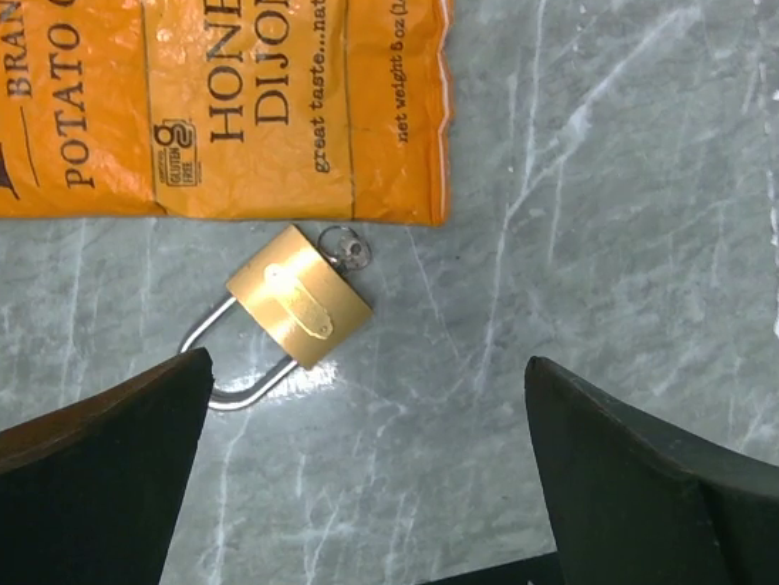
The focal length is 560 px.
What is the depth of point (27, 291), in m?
0.30
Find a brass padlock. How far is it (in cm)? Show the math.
Pixel: (292, 289)
Endpoints: (228, 280), (305, 368)
Span in pixels = √((305 − 228)² + (368 − 280)²) = 117 px
Actual span ≈ 6.4 cm
Distance from the camera = focal length × actual span / span in pixels = 560 × 6.4 / 117 = 30.6 cm
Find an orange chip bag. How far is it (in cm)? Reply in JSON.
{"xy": [212, 87], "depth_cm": 27.1}
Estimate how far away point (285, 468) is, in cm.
33.3
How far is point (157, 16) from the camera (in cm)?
26.1
